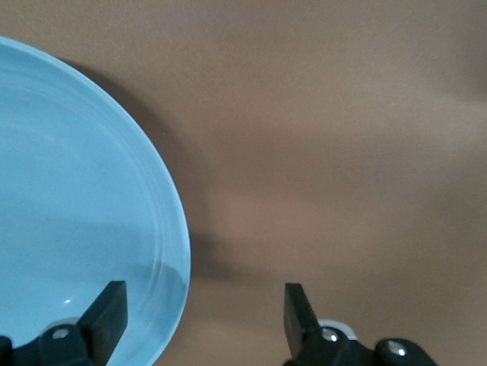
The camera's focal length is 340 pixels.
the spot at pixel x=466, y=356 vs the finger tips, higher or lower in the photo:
Lower
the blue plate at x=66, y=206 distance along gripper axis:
1.6 cm
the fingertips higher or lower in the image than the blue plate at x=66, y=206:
Lower
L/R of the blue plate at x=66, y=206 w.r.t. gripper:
Left
